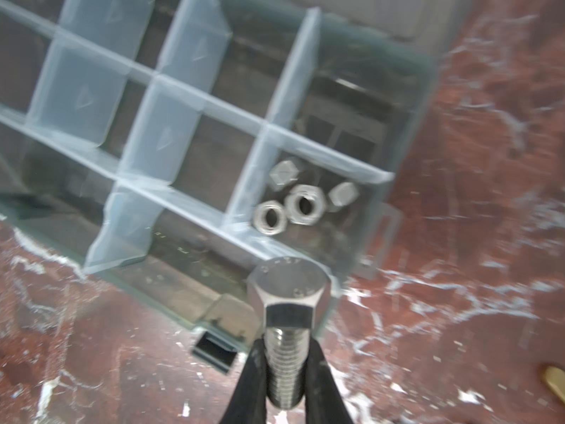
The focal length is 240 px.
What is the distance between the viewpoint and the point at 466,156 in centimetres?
17.3

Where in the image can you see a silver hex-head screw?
[288, 293]

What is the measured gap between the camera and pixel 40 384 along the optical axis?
0.23 m

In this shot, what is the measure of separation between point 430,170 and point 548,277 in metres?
0.10

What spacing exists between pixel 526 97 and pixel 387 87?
98 millimetres

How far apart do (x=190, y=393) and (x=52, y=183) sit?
0.709ft

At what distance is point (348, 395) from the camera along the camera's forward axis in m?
0.19

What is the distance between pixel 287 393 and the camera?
66 mm

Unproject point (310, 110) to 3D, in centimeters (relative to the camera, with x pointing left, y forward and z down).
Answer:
(-2.1, 18.6, -7.4)

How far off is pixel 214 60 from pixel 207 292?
0.17 metres

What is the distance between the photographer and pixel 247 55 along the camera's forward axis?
193 mm

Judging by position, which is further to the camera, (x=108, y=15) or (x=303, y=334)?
(x=108, y=15)

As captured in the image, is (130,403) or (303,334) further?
(130,403)

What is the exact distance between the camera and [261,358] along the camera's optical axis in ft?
0.26

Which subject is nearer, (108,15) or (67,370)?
(108,15)

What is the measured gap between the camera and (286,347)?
0.07 metres

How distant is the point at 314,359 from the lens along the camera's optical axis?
0.252ft

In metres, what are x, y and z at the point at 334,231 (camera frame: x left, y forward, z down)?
(-0.040, 0.185, 0.014)
